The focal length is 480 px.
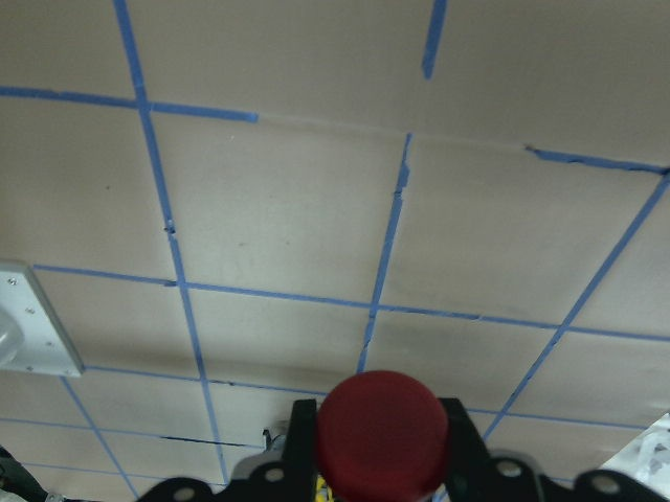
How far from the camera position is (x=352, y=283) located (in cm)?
57.7

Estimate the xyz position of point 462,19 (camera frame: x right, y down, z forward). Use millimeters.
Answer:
(91, -171, 357)

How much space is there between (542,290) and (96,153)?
19.65 inches

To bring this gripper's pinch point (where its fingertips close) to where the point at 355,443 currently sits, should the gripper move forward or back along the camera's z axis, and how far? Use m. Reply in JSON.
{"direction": "back", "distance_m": 0.034}

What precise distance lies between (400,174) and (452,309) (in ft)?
0.707

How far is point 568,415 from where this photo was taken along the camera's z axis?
30.11 inches

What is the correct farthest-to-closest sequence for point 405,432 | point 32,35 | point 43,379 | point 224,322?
1. point 43,379
2. point 224,322
3. point 32,35
4. point 405,432

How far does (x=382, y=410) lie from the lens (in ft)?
0.432

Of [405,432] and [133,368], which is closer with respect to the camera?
[405,432]

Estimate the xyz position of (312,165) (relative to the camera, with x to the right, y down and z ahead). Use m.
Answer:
(-0.026, -0.080, 0.460)

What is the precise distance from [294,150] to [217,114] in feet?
0.246

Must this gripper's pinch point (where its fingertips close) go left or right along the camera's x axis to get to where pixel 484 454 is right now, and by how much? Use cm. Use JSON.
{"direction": "right", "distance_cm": 2.4}

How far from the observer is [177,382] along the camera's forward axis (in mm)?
777

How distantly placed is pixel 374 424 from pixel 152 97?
15.10 inches

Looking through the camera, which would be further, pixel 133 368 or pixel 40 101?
pixel 133 368

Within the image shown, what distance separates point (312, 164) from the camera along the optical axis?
459mm

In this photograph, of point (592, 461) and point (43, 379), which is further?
point (592, 461)

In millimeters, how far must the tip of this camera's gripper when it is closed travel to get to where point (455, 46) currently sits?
312

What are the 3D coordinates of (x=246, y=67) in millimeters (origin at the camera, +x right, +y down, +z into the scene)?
(-76, -150, 396)

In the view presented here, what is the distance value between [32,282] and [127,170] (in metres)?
0.249

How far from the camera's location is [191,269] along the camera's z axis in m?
0.579

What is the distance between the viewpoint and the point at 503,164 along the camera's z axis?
1.457 ft

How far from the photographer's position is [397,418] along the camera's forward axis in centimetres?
13.0

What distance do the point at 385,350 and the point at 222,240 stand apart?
0.916 feet

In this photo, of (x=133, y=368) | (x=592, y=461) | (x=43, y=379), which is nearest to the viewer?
(x=133, y=368)

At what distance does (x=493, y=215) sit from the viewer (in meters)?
0.488

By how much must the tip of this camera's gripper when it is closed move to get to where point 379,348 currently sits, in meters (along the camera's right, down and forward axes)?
(0.043, 0.078, 0.510)
